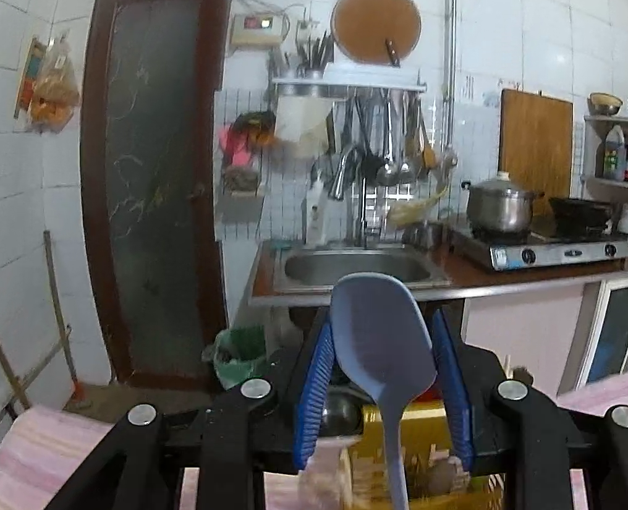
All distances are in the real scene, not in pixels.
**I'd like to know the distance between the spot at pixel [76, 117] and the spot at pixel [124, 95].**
~25.7 cm

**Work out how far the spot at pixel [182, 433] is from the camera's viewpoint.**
~7.1 cm

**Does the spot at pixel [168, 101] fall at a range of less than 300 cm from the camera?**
yes

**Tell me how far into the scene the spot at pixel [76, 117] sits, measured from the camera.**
~135.5 cm

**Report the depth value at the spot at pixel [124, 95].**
~136.3 cm

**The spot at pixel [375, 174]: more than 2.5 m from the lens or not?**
no

